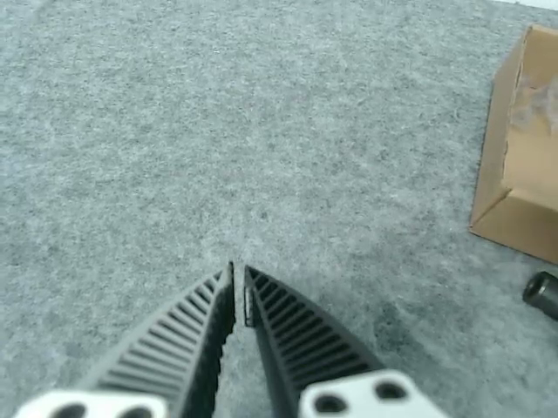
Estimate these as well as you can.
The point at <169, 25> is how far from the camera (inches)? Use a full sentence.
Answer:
The camera sees the point at <169, 25> at a depth of 12in.
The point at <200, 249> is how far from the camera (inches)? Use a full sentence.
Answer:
The camera sees the point at <200, 249> at a depth of 9in.
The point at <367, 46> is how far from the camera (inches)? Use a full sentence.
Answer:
The camera sees the point at <367, 46> at a depth of 12in.
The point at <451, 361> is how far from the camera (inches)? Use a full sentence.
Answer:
The camera sees the point at <451, 361> at a depth of 8in.
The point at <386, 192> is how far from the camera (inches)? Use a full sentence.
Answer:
The camera sees the point at <386, 192> at a depth of 10in.
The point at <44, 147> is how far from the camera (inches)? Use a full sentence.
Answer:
The camera sees the point at <44, 147> at a depth of 10in.
